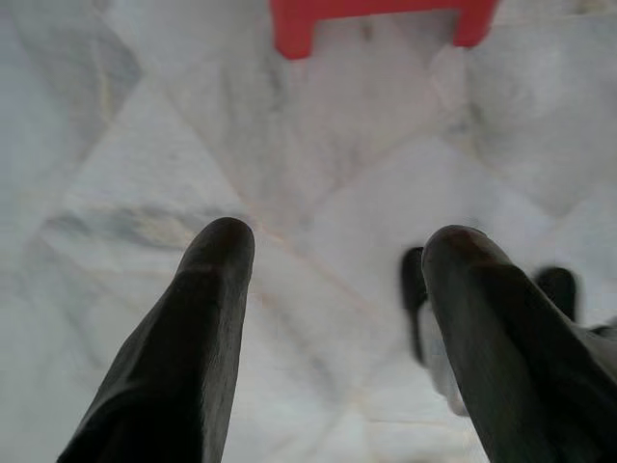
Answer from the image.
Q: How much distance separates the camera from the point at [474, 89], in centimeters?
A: Around 63.7 cm.
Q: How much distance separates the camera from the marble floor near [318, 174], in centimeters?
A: Around 65.9 cm.
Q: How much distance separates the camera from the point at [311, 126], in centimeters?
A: Around 65.9 cm.
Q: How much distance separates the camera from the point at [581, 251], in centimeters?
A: Around 62.2 cm.
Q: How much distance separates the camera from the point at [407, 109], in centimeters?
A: Around 64.5 cm.
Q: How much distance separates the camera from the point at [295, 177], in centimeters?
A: Around 66.3 cm.
